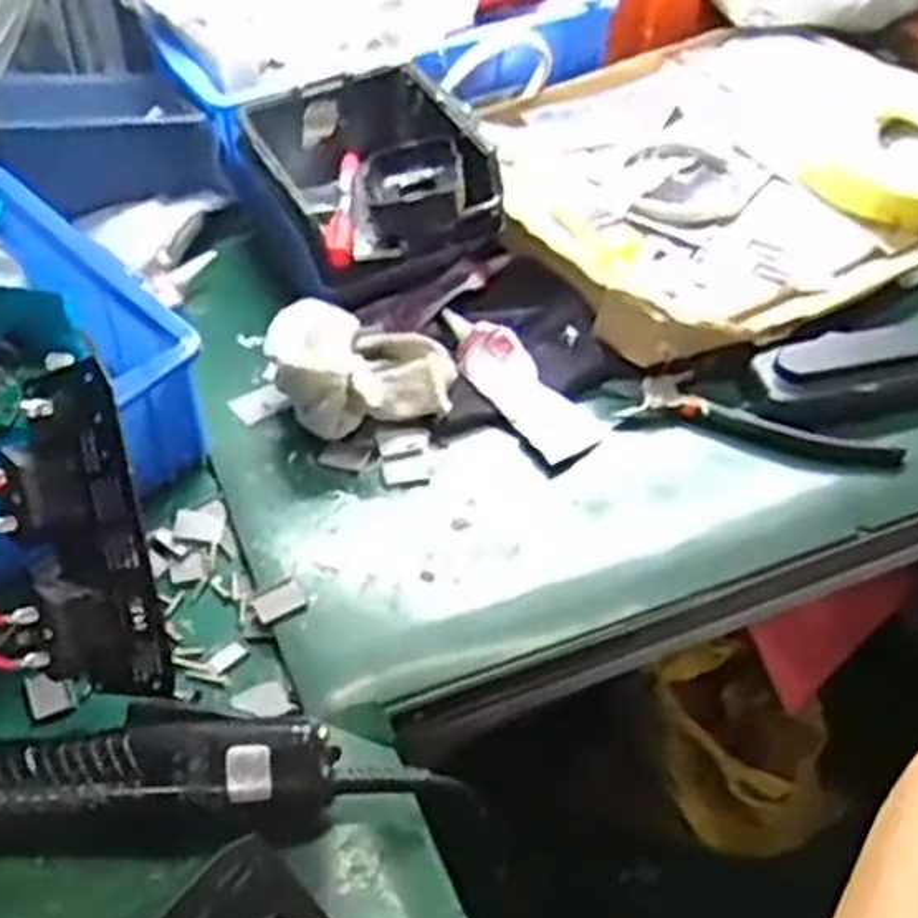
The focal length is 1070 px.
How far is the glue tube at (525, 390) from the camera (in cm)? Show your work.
Edges: (442, 312), (586, 453)
True size ≈ 11.5 cm
Apparent size = √((586 - 442)² + (453 - 312)²) = 202 px
Distance from the camera = focal length × true size / apparent size = 1070 × 11.5 / 202 = 60.9 cm
